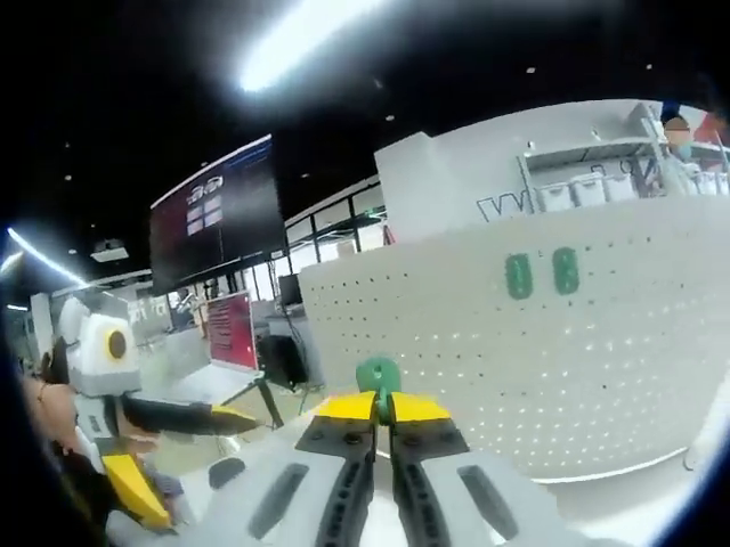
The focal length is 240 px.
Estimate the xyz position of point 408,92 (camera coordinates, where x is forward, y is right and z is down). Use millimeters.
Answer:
(1785, 284, -1797)

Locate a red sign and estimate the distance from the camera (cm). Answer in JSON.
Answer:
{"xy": [232, 331], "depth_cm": 65.7}

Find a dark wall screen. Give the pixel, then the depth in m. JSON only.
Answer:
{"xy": [217, 222], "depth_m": 0.550}

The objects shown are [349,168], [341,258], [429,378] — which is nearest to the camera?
[429,378]

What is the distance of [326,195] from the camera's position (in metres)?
4.221

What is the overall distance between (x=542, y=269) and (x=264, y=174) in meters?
0.626

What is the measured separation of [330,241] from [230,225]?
4.231 meters

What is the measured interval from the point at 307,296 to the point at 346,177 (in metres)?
3.621

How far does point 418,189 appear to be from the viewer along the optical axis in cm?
266.1

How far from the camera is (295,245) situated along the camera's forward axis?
17.666ft

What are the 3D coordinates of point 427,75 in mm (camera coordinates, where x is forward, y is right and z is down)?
(1542, 428, -1827)

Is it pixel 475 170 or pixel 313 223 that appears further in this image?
pixel 313 223

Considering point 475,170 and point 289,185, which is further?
point 289,185

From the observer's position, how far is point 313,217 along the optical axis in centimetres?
484.1

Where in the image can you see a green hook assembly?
[379, 374]

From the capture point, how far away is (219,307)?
0.710m

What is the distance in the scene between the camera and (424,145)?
2.498 meters

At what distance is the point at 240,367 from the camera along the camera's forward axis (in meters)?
0.629

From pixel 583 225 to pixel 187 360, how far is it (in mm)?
4568

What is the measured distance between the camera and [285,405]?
6.725 ft
